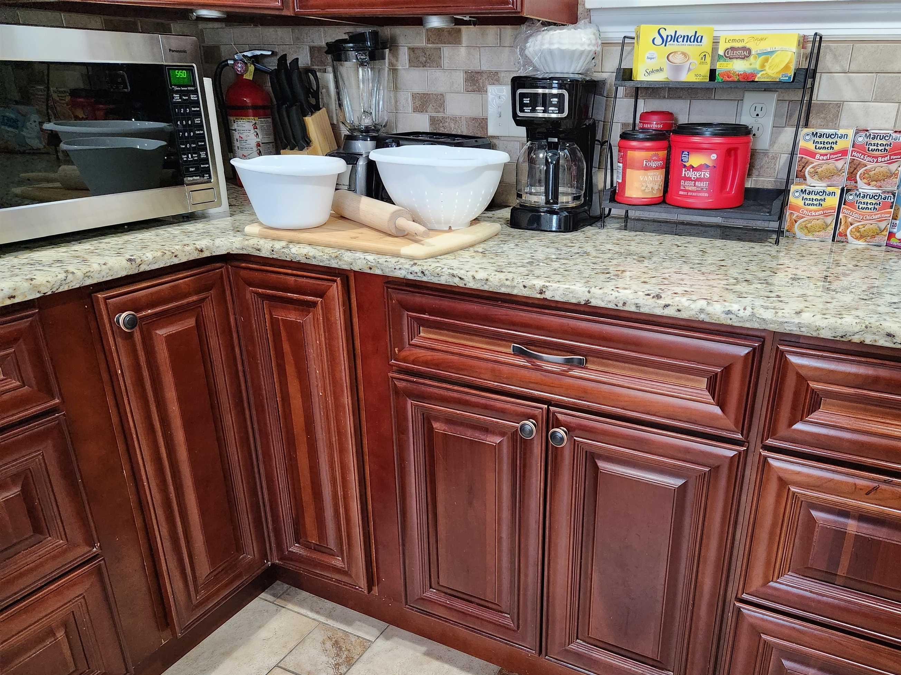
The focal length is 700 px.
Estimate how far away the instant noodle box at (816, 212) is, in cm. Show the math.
Endpoints: (812, 186), (812, 239)
Actual size ≈ 11.2 cm
Size in pixels = 239 - 186 = 53 px
Distance from the camera = focal length * actual size / size in pixels = 700 * 11.2 / 53 = 147.9 cm
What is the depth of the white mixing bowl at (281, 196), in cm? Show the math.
Endpoints: (231, 163), (345, 163)
Actual size ≈ 22.4 cm
Size in pixels = 345 - 231 = 114 px
Distance from the camera = focal length * actual size / size in pixels = 700 * 22.4 / 114 = 137.5 cm
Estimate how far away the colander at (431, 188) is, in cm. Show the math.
Endpoints: (370, 153), (507, 162)
Actual size ≈ 27.6 cm
Size in pixels = sqrt((507 - 370)^2 + (162 - 153)^2) = 137 px
Distance from the camera = focal length * actual size / size in pixels = 700 * 27.6 / 137 = 141.0 cm
